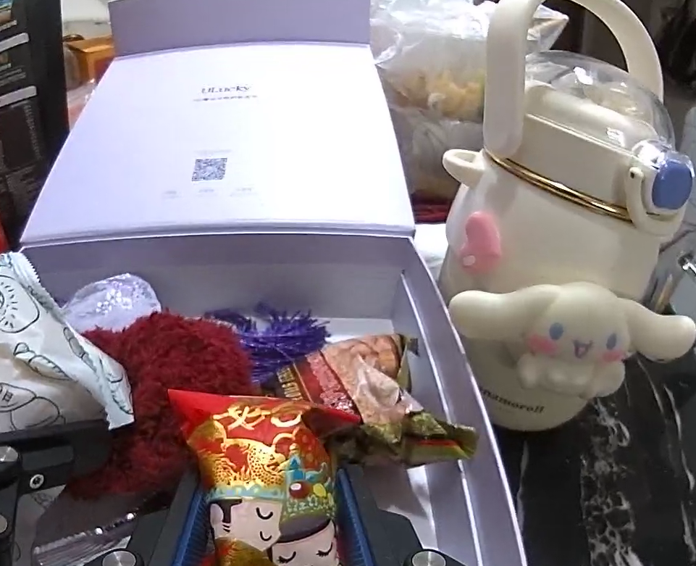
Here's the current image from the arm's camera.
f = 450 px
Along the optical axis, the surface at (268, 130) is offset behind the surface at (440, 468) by 10.6 centimetres.
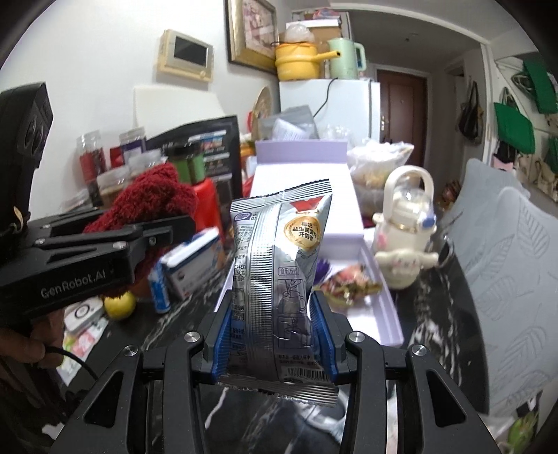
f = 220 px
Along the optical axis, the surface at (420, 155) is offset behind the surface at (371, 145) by 245.0 centimetres.
